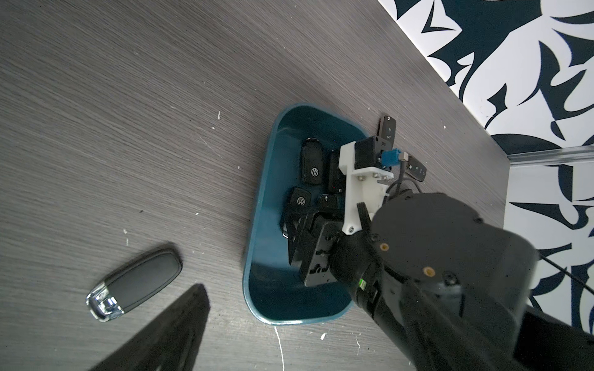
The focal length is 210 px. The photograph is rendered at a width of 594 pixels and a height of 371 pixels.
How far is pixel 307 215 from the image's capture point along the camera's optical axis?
0.692 ft

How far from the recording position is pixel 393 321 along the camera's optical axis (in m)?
0.14

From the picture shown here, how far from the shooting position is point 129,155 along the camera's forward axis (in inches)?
8.83

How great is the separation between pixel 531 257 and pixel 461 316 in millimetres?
38

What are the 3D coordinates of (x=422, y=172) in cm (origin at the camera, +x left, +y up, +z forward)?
(-26.5, 1.4, 45.4)

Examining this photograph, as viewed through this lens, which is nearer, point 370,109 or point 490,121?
point 370,109

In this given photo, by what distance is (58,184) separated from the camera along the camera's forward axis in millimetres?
198

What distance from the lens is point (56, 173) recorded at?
198 mm

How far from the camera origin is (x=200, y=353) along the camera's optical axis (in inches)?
9.66

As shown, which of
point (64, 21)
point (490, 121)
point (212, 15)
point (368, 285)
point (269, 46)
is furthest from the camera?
point (490, 121)

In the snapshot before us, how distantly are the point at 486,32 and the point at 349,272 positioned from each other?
1.888 feet

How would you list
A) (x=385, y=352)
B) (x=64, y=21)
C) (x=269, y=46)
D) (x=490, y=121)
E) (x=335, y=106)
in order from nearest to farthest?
1. (x=64, y=21)
2. (x=269, y=46)
3. (x=335, y=106)
4. (x=385, y=352)
5. (x=490, y=121)

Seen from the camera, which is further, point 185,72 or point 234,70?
point 234,70

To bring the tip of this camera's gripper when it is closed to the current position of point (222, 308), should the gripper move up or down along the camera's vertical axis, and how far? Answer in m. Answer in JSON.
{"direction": "down", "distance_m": 0.102}

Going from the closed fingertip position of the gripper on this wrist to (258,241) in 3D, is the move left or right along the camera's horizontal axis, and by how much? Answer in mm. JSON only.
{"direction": "left", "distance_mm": 57}

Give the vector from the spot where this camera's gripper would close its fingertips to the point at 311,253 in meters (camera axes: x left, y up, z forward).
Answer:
(-0.009, -0.015, 0.099)

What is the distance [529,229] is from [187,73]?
3.223 ft

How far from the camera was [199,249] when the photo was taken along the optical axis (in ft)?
0.82

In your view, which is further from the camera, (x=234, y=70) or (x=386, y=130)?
(x=386, y=130)

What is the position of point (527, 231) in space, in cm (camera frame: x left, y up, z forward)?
(-71.2, -15.5, 65.3)

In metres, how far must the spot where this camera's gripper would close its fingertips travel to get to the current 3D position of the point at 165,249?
0.20

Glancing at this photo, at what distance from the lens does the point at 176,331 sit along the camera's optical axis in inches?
3.03

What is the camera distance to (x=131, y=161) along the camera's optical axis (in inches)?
8.86

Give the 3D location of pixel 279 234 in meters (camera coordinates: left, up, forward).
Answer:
(0.031, -0.073, 0.294)

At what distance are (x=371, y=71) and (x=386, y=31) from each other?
0.11m

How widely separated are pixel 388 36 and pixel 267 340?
0.57m

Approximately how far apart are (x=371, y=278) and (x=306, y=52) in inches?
12.77
